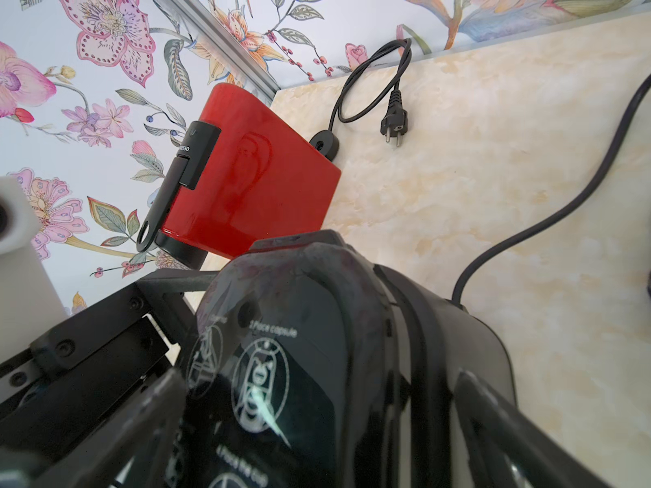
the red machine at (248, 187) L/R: Left.
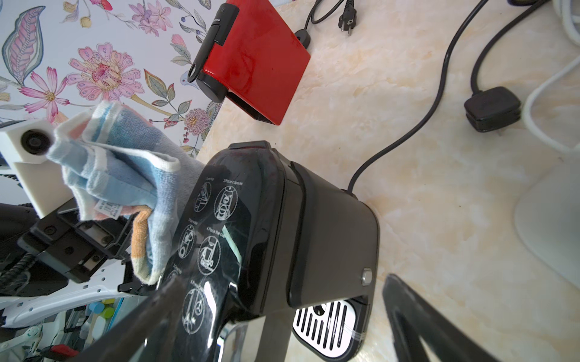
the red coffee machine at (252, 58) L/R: Left.
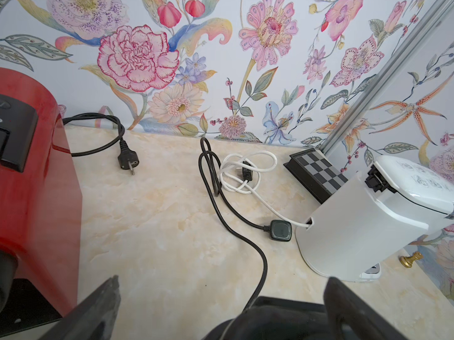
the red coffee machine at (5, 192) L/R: Left.
